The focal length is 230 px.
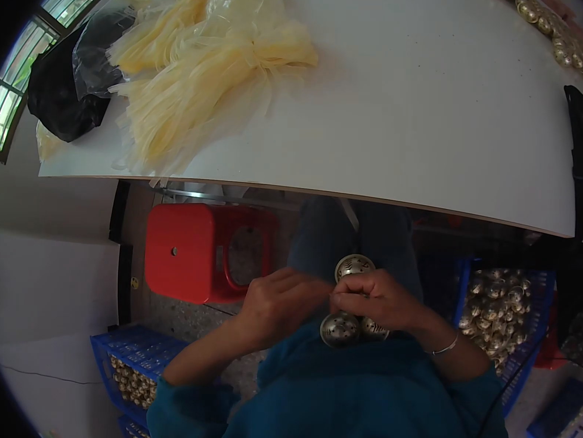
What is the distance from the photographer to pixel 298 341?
0.327 meters

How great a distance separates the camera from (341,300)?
210 mm

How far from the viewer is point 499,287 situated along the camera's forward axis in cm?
40.0

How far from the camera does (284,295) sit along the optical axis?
19.6cm

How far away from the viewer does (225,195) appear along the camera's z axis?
103.9 cm

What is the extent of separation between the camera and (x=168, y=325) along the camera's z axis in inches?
41.77

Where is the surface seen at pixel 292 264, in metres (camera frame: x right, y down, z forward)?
(0.001, 0.078, 0.388)

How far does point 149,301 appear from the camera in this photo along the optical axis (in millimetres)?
1101

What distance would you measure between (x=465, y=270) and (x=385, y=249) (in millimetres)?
293

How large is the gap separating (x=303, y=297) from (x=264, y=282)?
4.3cm

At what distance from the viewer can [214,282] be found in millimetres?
558

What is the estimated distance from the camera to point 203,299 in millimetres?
560

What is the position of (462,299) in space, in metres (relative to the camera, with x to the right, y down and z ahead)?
(0.431, 0.207, 0.429)

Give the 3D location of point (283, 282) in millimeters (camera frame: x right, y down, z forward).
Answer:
(-9, 61, 215)
